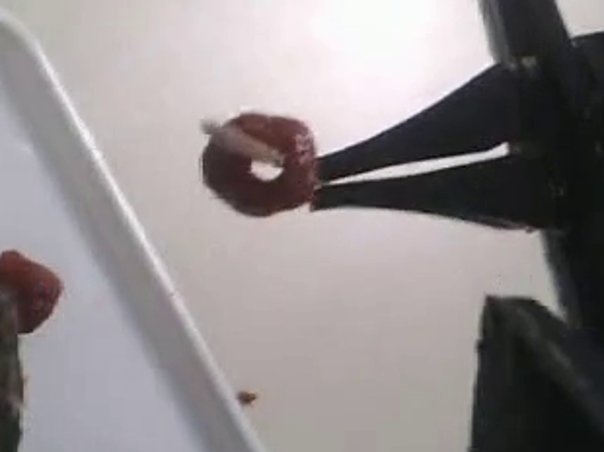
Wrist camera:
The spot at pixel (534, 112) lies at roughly 0.294 metres from the camera.
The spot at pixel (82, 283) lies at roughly 0.386 metres from the camera.
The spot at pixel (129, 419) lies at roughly 0.389 metres from the camera.
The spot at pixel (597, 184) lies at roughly 0.283 metres from the camera.
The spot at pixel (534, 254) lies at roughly 0.630 metres from the camera.
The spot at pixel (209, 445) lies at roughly 0.416 metres from the camera.
